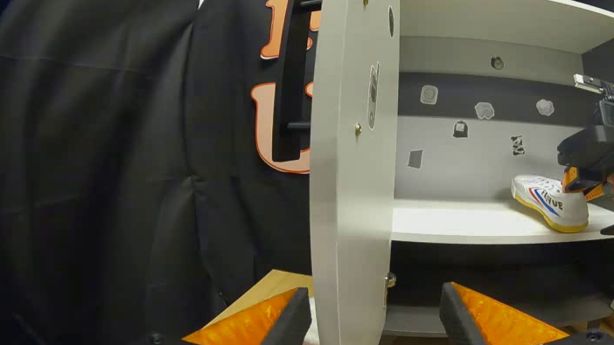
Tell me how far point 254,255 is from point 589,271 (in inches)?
36.41

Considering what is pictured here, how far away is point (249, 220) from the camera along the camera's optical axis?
0.866 meters

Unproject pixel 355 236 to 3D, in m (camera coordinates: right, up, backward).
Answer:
(0.026, -0.041, -0.153)

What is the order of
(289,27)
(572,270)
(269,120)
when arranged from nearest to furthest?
1. (289,27)
2. (572,270)
3. (269,120)

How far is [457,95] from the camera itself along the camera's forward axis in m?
0.480

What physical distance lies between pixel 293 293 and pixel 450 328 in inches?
3.35

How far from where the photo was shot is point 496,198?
18.61 inches

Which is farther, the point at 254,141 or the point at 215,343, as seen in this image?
the point at 254,141

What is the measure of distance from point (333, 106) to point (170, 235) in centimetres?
79.6

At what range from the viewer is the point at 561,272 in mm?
356

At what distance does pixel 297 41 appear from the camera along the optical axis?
16.5 centimetres

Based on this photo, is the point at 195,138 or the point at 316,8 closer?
the point at 316,8

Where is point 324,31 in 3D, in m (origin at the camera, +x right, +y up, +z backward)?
(0.004, 0.072, -0.112)

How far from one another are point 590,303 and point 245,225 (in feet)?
3.033

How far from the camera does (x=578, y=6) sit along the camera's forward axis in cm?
20.8

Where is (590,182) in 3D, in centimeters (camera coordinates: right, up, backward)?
(33.3, -2.0, -20.5)

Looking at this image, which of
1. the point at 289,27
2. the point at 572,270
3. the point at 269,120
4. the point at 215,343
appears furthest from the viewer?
the point at 269,120

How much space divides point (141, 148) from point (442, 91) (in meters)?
0.785

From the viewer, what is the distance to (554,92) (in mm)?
394

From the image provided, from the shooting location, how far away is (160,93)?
0.766 m

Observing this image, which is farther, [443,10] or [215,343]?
[443,10]

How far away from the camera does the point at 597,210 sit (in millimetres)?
293

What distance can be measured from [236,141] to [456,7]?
72.3cm
